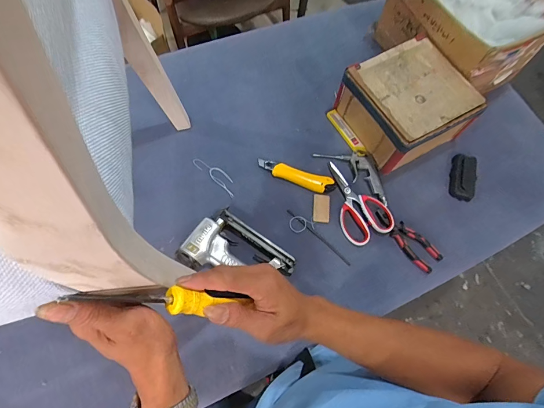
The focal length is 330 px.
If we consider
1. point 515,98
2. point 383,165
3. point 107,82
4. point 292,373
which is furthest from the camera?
point 515,98

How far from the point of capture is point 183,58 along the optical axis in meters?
0.855

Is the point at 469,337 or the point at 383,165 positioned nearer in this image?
the point at 383,165

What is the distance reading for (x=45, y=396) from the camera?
0.556 metres

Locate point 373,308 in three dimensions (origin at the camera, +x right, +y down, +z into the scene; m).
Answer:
(0.199, 0.205, 0.655)

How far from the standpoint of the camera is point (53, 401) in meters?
0.553

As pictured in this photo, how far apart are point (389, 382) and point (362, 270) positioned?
1.020ft

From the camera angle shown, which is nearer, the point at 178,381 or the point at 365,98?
the point at 178,381

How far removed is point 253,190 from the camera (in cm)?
72.0

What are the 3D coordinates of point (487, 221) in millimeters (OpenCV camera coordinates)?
(500, 41, 775)

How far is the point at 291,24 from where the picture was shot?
96.9 cm

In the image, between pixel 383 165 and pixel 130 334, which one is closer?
pixel 130 334

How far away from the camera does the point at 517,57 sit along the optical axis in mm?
801

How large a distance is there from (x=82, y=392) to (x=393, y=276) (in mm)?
601

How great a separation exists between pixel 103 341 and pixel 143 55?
468mm

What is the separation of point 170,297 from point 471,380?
31.8 cm

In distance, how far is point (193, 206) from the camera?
69.8 centimetres

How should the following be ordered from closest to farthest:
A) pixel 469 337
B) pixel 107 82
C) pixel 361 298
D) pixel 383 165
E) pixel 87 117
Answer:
1. pixel 87 117
2. pixel 107 82
3. pixel 361 298
4. pixel 383 165
5. pixel 469 337

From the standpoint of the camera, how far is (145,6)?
143.5cm

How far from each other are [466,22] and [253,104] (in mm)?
540

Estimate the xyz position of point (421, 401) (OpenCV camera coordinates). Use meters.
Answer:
(0.133, 0.176, 0.296)

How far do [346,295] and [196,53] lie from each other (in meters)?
0.696

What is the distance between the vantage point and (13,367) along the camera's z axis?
0.565 meters
